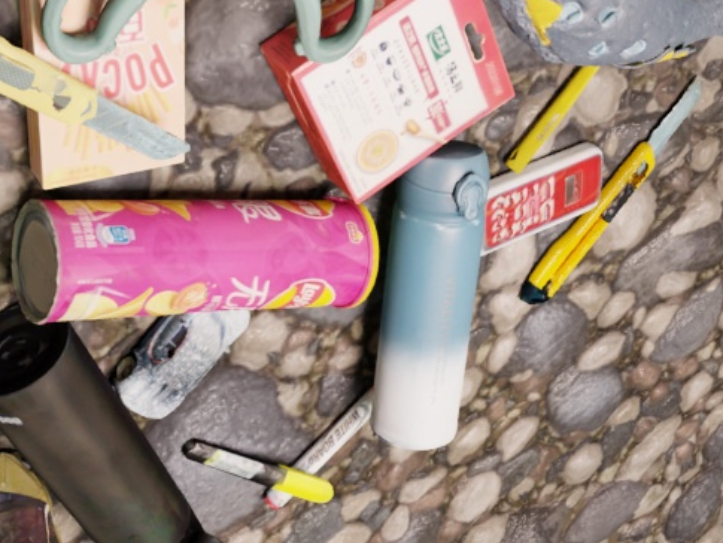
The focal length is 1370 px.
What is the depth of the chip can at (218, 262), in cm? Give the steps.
Edge pixels: (12, 260), (378, 260)
True size across the view ≈ 21.7 cm
Size in the image = 378 − 12 = 366 px
Depth = focal length × true size / size in the image = 1370 × 21.7 / 366 = 81.2 cm
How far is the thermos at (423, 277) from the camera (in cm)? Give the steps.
Edge pixels: (448, 144), (407, 450)
True size across the view ≈ 21.0 cm
Size in the image = √((448 − 407)² + (450 − 144)²) = 309 px
Depth = focal length × true size / size in the image = 1370 × 21.0 / 309 = 93.1 cm
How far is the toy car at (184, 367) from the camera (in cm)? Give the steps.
Edge pixels: (234, 310), (140, 417)
True size across the view ≈ 9.0 cm
Size in the image = √((234 − 140)² + (417 − 310)²) = 142 px
Depth = focal length × true size / size in the image = 1370 × 9.0 / 142 = 86.8 cm
